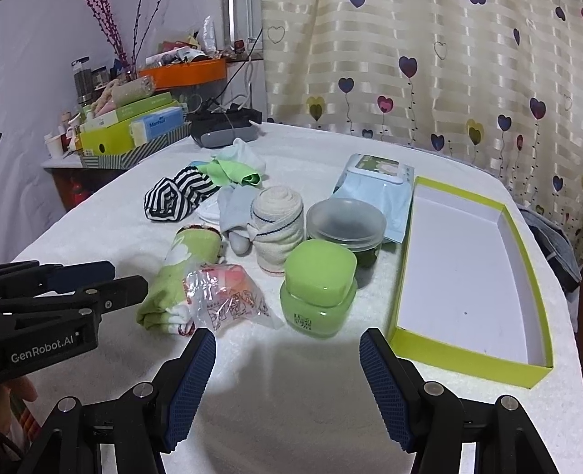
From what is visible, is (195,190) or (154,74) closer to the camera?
(195,190)

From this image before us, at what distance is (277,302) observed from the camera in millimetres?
235

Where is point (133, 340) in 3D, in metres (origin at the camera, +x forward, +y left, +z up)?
(0.195, 0.133, -0.084)

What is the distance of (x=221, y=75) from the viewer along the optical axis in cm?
83.2

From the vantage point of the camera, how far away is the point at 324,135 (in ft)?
2.002

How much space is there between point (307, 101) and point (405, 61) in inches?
12.31

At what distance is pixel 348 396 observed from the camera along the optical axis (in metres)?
0.166

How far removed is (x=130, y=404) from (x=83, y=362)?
18.2 centimetres

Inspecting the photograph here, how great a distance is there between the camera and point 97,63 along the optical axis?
0.832 meters

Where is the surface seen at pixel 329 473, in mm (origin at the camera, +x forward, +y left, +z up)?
(122, -24, -140)

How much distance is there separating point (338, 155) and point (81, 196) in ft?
3.375

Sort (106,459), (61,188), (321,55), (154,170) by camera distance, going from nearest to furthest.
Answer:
(106,459) → (154,170) → (321,55) → (61,188)

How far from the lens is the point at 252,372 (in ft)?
0.596

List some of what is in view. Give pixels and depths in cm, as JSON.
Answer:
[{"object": "wipes pack", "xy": [373, 176], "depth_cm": 28.2}, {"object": "green jar", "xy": [316, 294], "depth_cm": 17.7}, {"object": "grey lidded container", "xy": [345, 226], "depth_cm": 22.6}]

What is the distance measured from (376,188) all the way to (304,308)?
155 millimetres

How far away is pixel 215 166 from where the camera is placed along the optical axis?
34.3 cm

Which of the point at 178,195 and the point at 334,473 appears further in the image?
the point at 178,195

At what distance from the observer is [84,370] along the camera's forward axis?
0.166 meters
